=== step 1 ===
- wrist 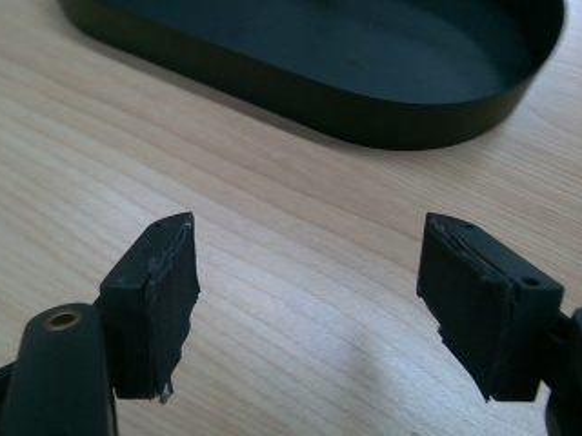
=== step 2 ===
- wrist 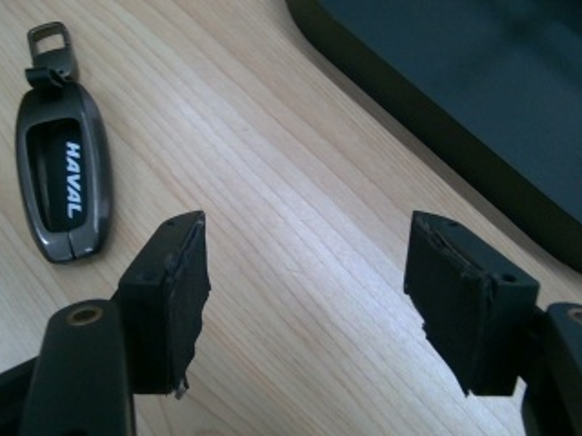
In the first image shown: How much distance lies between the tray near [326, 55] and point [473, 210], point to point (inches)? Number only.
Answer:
4.4
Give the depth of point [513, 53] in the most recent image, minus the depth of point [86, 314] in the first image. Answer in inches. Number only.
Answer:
6.1
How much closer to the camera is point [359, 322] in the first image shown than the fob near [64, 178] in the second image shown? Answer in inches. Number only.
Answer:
1.2
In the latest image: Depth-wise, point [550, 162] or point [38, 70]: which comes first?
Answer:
point [38, 70]
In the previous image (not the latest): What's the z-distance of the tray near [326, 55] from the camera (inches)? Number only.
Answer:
8.5
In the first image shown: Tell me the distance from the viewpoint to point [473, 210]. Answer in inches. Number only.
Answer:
6.7
